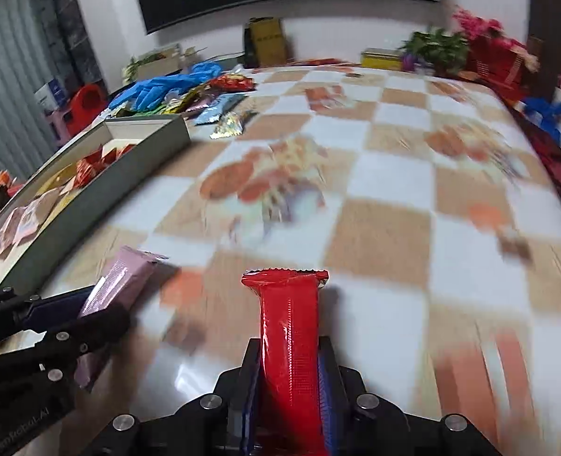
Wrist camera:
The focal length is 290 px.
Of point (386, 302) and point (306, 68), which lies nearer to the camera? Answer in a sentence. In this photo, of point (386, 302) and point (306, 68), the one closer to the camera is point (386, 302).
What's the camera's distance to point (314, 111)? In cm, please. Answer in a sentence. From where the picture was taken, point (314, 111) is about 29.2 centimeters away.
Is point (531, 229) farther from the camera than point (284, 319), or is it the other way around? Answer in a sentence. Of point (531, 229) and point (284, 319), the more distant from the viewpoint is point (531, 229).
